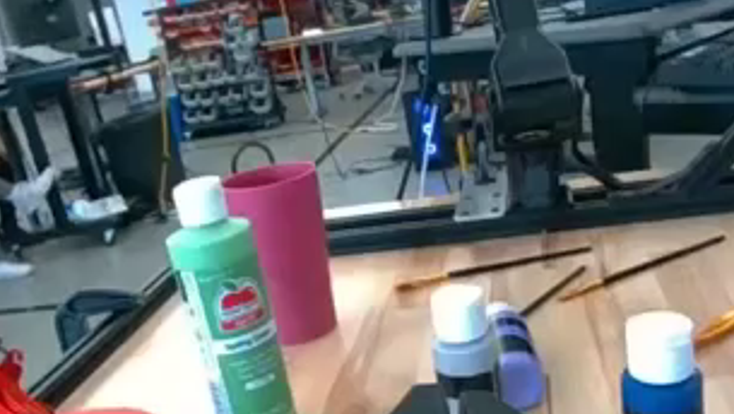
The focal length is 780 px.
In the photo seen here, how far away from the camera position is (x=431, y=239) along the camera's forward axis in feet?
2.52

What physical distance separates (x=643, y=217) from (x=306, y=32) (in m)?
3.83

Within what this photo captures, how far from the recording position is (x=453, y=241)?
2.496 feet

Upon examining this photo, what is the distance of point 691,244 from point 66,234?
3387 millimetres

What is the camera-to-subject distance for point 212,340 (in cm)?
45.0

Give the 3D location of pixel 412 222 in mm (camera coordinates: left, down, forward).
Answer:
(-46, 17, 791)

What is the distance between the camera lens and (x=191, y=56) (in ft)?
14.31

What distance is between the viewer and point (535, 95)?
2.310 feet

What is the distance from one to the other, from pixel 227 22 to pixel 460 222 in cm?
382.3

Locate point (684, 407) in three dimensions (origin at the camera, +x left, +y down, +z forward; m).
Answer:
(-0.134, 0.084, 0.318)

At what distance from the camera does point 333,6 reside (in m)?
4.36

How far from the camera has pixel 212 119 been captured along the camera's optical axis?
441.4cm

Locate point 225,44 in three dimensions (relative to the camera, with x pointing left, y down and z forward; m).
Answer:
(0.771, -0.875, 4.368)

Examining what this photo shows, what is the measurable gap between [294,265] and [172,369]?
0.435ft

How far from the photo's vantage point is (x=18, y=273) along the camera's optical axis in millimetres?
3252

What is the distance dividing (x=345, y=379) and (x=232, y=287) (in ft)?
0.45

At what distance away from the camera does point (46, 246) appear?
3.51 m

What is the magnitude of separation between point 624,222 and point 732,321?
230mm
